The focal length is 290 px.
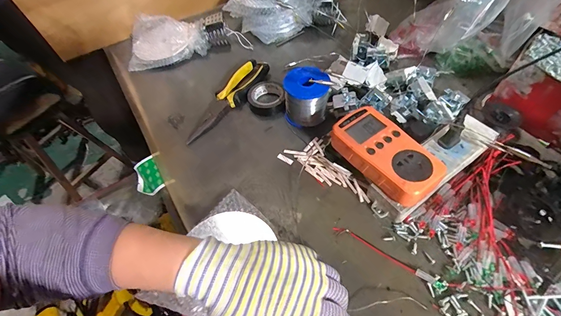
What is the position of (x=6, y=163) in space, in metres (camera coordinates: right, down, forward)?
(-1.148, 0.022, 1.226)

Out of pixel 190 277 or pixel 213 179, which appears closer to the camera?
pixel 190 277

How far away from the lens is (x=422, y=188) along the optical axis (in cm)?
30.6

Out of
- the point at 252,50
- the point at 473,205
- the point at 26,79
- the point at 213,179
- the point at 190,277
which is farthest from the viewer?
the point at 26,79

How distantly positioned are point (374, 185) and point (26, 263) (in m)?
0.35

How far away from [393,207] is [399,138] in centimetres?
8.1

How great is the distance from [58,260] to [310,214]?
0.26 meters

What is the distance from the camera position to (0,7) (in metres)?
0.41

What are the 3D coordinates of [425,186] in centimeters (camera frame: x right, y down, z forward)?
(15.2, 2.9, 30.8)

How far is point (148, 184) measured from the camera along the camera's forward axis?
16.45 inches

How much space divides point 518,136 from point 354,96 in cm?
23.4

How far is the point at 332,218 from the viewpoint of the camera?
362mm

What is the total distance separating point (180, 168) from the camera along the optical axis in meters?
0.41

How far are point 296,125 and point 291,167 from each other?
7.6 centimetres

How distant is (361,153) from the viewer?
0.34 metres

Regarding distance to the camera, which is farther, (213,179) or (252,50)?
(252,50)

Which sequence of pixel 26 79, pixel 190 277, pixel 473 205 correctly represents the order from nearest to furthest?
pixel 190 277, pixel 473 205, pixel 26 79

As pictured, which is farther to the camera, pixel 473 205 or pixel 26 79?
pixel 26 79

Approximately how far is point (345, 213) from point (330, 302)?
13.1 cm

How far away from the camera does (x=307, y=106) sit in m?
0.43

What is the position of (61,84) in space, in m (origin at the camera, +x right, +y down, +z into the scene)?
(-0.766, -0.256, 1.024)

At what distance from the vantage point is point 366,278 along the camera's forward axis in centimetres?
32.2

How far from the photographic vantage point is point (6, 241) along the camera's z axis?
258 millimetres
